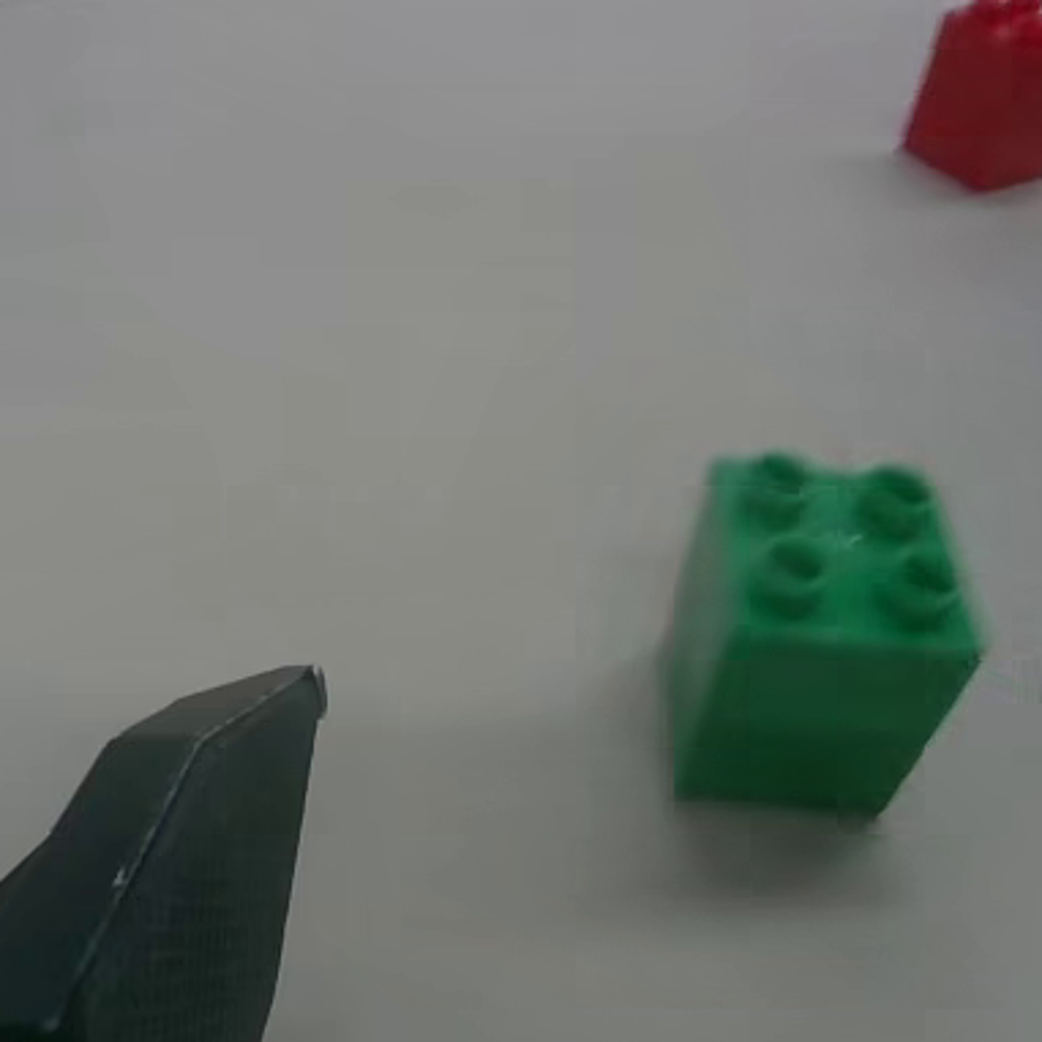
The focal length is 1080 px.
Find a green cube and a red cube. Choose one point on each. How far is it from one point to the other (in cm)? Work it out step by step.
Green cube: at (822, 650), depth ≈ 12.0 cm
Red cube: at (1007, 69), depth ≈ 26.2 cm
Gap across the image ≈ 16.0 cm
Depth gap = 26.2 - 12.0 = 14.2 cm
Straight-line distance = sqrt(gap across the image^2 + depth gap^2) = sqrt(16.0^2 + 14.2^2) = 21.4 cm
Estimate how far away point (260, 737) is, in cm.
8.3
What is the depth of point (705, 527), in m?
0.144
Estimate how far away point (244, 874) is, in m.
0.077
